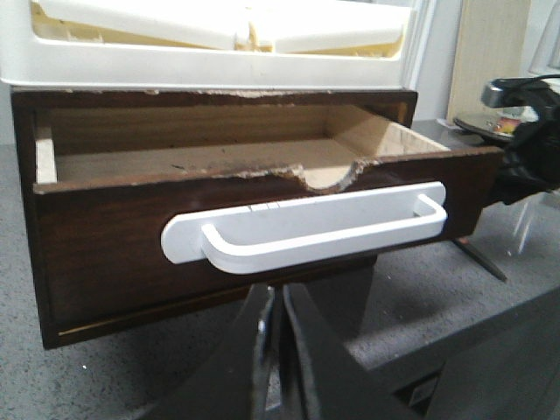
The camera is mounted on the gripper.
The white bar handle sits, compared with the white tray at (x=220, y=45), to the right in the photo.
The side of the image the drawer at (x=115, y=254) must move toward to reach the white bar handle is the right.
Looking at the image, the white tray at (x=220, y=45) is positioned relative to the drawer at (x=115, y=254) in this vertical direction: up.
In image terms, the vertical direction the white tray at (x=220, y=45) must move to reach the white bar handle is down.
